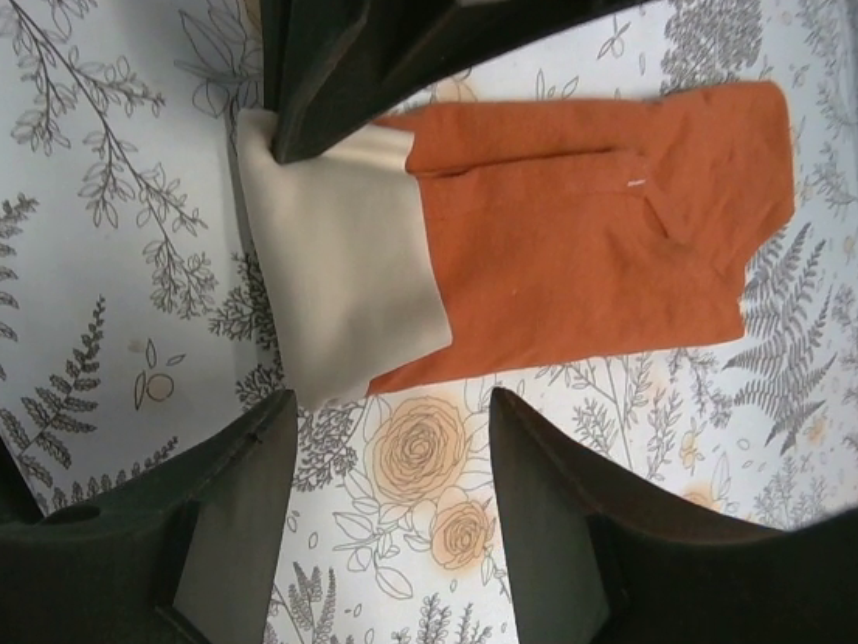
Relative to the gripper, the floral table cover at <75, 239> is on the left.
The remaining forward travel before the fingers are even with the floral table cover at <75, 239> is 3 cm.
